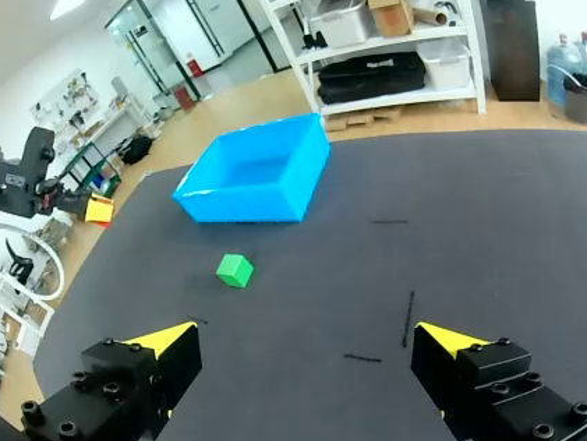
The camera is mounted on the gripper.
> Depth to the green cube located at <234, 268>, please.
0.356m
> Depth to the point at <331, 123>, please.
1.971m
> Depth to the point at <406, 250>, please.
0.301m
